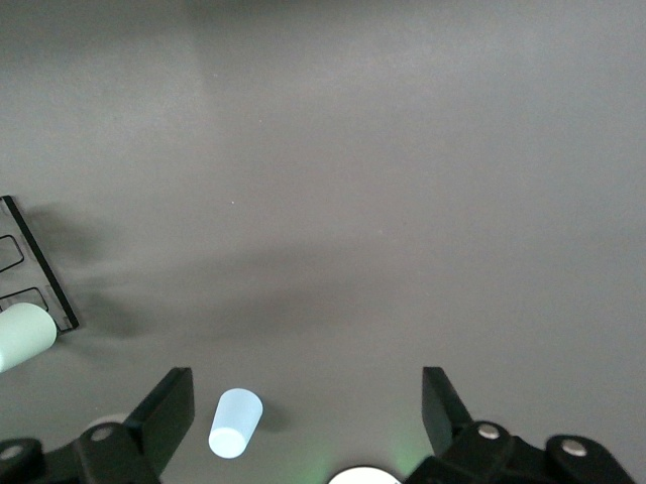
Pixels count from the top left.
- In this image, is the small light blue plastic cup near (235, 424) narrower than 10 centimetres? (yes/no)
- yes
- What's the depth of the small light blue plastic cup near (235, 424) in this frame? [cm]
- around 59.2 centimetres
